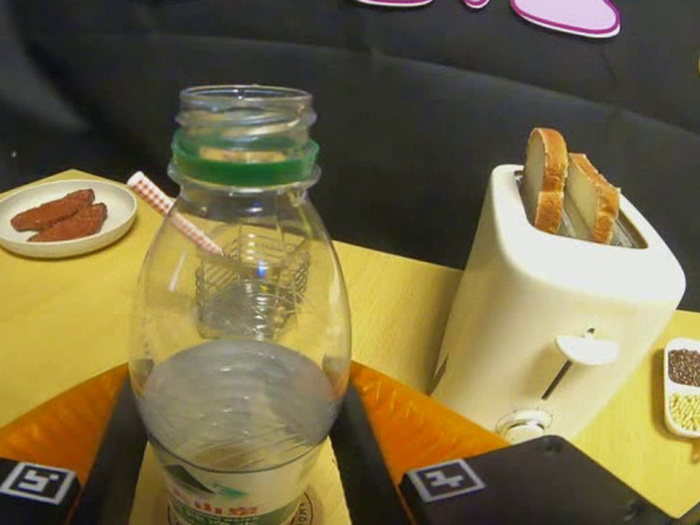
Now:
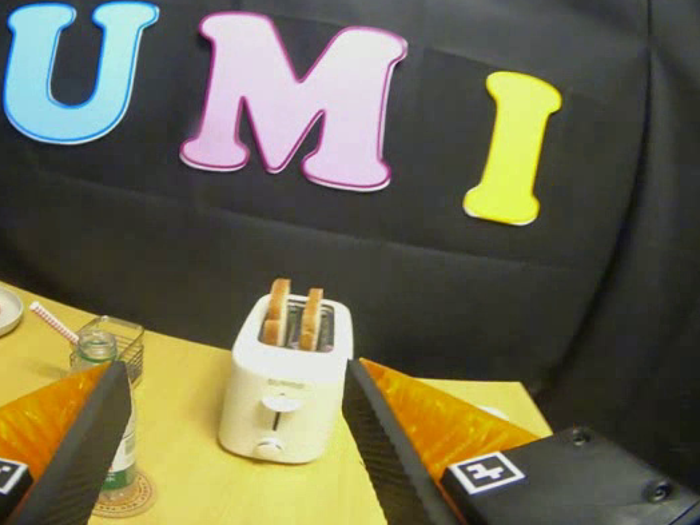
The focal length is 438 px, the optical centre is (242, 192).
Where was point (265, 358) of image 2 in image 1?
[555, 257]
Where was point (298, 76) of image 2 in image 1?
out of view
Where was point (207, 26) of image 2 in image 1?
out of view
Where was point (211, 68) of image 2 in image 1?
out of view
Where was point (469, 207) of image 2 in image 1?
out of view
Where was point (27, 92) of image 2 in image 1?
out of view
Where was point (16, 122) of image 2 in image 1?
out of view
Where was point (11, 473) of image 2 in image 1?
on the gripper
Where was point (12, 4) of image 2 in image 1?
out of view
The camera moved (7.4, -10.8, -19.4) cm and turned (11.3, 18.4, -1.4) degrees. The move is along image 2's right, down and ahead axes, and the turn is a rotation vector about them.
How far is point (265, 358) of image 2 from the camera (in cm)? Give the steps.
In image 1: (555, 257)
Lens distortion: too large to triangulate
Estimated depth ~ 39.8 cm
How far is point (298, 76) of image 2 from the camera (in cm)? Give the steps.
In image 1: out of view, so can't triangulate
Estimated depth ~ 70.2 cm
